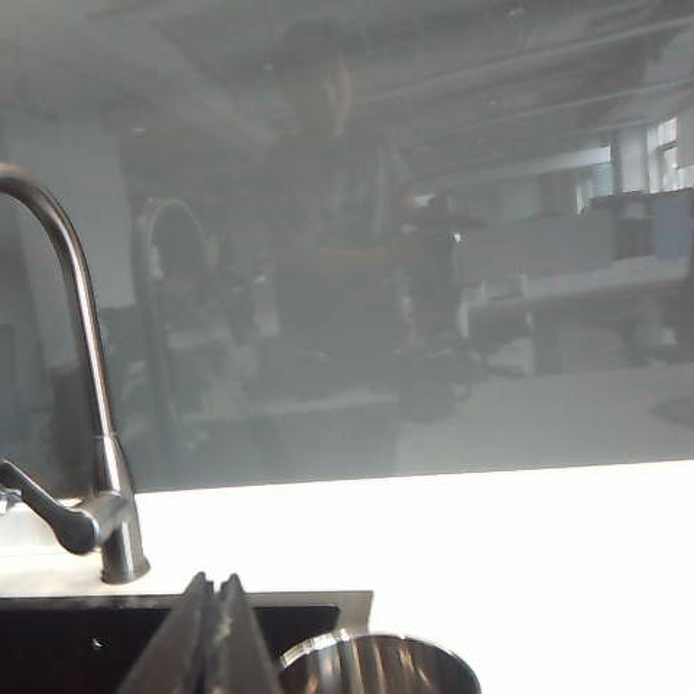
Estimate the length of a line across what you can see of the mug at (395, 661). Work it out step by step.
Physical size ≈ 7.5 cm
Opposite edges: (279, 661), (463, 661)
Size in the image = 463 − 279 = 184 px
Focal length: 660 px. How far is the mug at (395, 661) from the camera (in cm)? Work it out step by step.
Distance from the camera = focal length × physical size ÷ size in the image = 660 × 7.5 ÷ 184 = 26.9 cm
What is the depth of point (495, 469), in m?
0.635
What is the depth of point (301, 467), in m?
0.678
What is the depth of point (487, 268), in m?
0.609
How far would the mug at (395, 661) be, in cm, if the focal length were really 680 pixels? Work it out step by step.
Distance from the camera = focal length × physical size ÷ size in the image = 680 × 7.5 ÷ 184 = 27.7 cm
